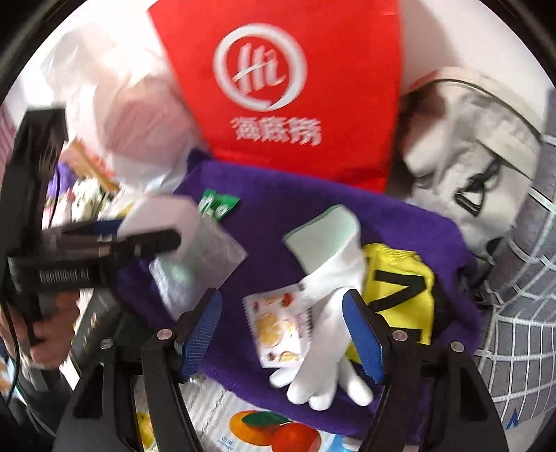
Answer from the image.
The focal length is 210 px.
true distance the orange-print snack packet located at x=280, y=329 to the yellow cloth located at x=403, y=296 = 10.2 cm
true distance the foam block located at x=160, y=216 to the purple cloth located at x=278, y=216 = 12.6 cm
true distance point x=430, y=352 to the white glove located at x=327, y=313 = 8.3 cm
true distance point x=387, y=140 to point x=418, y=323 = 15.1 cm
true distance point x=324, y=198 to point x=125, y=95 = 28.8 cm
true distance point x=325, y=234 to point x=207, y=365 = 15.3 cm
